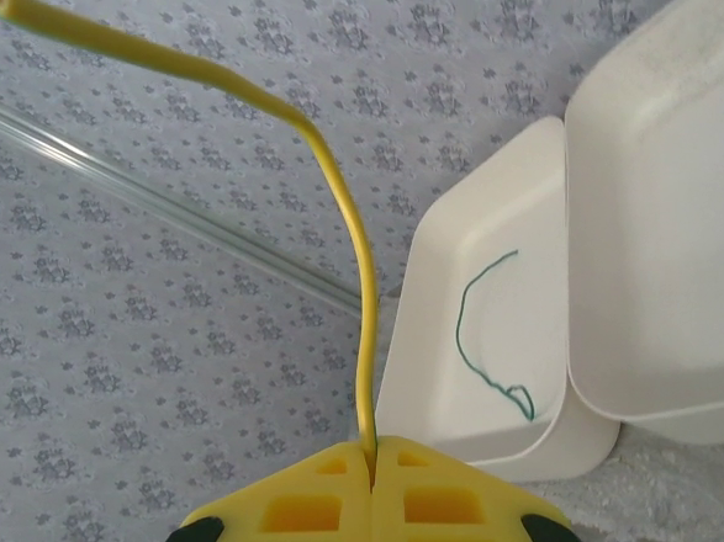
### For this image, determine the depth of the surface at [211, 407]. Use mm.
713 mm

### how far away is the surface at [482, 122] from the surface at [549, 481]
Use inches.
15.5 in

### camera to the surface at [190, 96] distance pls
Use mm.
632 mm

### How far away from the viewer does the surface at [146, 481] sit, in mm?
629 mm

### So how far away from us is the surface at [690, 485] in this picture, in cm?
29.7 cm

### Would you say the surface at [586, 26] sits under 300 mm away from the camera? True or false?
false

